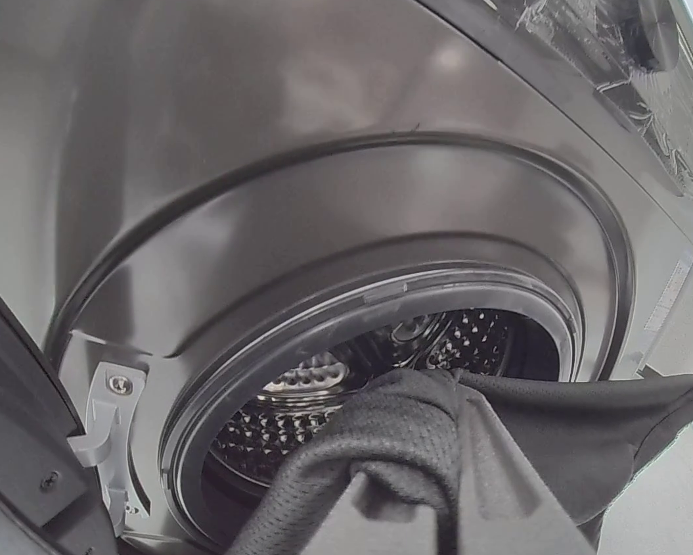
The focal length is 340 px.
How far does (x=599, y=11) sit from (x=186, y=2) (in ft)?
0.59

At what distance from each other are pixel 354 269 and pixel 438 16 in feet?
0.36

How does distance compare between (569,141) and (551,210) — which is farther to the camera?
(551,210)

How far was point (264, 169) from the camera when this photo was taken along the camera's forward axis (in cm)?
12.0

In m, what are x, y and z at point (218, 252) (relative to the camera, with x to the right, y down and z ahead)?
(-0.050, -0.008, 0.134)

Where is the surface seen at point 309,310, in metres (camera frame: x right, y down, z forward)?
(-0.016, 0.014, 0.154)

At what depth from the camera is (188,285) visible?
13.8cm

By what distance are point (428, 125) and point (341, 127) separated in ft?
0.12

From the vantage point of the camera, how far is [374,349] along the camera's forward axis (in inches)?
23.03

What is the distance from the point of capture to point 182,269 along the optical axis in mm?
134

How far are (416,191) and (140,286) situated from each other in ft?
0.39

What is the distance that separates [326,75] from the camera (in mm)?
105

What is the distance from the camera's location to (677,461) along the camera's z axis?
3.147 ft

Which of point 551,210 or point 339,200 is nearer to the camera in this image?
point 339,200

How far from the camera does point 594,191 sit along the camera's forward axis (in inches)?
6.42

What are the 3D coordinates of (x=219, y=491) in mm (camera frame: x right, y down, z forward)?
(-112, 178, 269)

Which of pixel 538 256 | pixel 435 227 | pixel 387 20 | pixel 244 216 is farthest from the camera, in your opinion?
pixel 538 256

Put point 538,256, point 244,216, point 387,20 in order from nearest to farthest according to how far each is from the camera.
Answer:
point 387,20 < point 244,216 < point 538,256

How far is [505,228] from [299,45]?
0.443ft

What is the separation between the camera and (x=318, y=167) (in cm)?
12.6

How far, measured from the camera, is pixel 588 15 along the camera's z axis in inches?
3.93

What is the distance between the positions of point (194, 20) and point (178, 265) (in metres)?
0.09

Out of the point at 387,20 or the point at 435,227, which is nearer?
the point at 387,20
